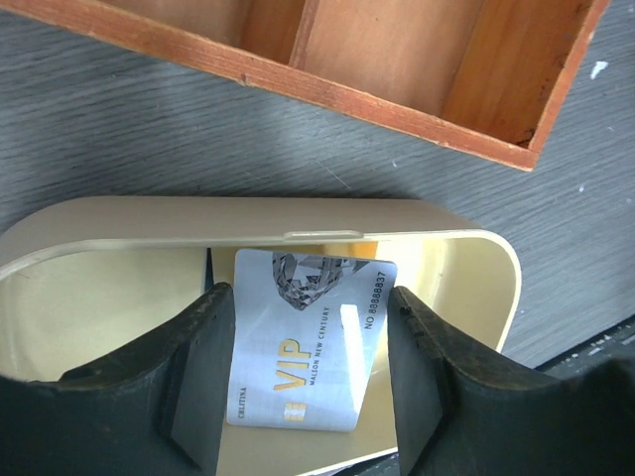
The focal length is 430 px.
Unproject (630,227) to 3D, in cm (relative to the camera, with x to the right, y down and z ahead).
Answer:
(19.8, -0.7, 27.1)

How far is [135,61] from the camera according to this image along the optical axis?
12.3 cm

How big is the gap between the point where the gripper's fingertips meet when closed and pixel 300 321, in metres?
0.011

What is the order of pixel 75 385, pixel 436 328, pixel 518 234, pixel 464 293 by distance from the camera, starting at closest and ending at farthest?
pixel 75 385 < pixel 436 328 < pixel 464 293 < pixel 518 234

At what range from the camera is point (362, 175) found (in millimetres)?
171

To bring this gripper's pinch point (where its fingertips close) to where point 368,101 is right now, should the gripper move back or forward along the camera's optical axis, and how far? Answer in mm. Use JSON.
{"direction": "back", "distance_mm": 44}

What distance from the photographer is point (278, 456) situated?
0.168 meters

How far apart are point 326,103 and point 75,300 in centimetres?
10.5

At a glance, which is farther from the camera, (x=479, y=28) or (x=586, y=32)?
(x=479, y=28)

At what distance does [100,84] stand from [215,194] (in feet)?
0.157

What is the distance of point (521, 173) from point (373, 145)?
0.289 ft

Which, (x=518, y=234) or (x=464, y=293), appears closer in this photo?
(x=464, y=293)

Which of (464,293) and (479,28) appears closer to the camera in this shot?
(479,28)

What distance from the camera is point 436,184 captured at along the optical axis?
0.189m

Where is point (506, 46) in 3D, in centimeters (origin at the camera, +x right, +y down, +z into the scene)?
(6.5, -6.6, 14.7)

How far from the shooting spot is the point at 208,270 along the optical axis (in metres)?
0.154

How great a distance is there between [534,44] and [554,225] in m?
0.129

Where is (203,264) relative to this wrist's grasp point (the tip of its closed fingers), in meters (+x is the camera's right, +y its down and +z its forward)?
(-0.038, -0.009, 0.006)

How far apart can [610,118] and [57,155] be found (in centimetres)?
25.0

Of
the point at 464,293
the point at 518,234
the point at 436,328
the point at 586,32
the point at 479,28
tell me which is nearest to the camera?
the point at 436,328

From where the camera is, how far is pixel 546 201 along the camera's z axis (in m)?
0.226

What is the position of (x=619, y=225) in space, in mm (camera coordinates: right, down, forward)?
(187, -8, 264)

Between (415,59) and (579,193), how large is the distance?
140 millimetres

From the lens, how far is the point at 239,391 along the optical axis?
0.167m

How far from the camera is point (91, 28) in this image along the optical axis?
76 mm

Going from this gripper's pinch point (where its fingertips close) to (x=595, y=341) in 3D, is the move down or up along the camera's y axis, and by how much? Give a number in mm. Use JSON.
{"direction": "down", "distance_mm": 58}

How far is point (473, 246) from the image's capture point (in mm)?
177
